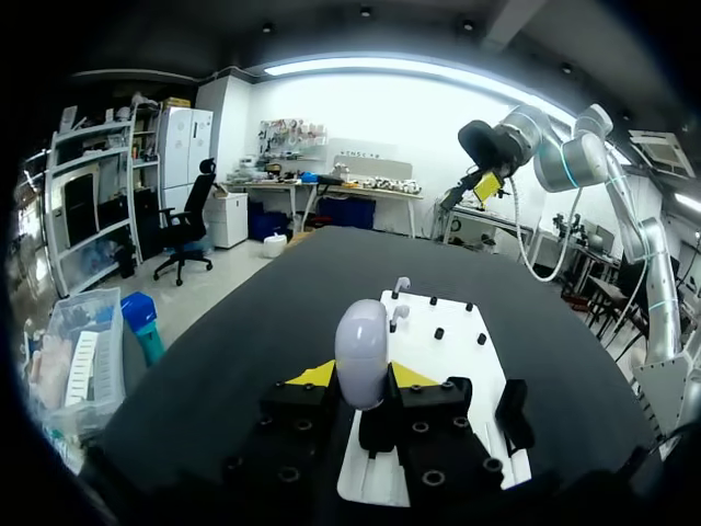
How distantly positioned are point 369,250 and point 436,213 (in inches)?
97.87

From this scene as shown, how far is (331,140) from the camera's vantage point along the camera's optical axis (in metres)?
2.740

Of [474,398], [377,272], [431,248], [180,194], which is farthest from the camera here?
[180,194]

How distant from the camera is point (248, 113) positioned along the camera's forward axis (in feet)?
8.908

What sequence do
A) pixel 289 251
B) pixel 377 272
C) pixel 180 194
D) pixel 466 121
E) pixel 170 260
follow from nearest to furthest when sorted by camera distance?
pixel 377 272, pixel 289 251, pixel 170 260, pixel 180 194, pixel 466 121

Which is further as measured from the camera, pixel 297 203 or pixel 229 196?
pixel 297 203

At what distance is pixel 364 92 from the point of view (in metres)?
2.438

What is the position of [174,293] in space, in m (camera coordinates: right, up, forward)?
(-1.653, -0.151, 1.482)

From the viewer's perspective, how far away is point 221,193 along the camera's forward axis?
210.2 cm

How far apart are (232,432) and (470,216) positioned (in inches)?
93.25

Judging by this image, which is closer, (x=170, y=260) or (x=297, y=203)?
(x=170, y=260)

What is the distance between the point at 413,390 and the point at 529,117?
0.523 metres

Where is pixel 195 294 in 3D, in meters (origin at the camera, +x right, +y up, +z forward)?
(-1.416, -0.154, 1.530)

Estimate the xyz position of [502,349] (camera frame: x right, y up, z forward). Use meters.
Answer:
(0.187, -0.101, 0.268)

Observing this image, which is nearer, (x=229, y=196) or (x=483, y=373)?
(x=483, y=373)

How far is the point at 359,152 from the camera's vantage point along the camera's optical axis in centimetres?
275.6

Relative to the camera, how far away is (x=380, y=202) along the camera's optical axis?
3.006 m

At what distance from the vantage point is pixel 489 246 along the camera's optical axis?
279.9cm

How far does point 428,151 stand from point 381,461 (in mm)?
3150

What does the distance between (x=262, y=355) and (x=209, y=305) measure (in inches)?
64.06

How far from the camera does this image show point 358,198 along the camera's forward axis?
2.841m

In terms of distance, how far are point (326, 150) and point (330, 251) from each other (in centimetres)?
284.9

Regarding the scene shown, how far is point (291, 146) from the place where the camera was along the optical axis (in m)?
2.836
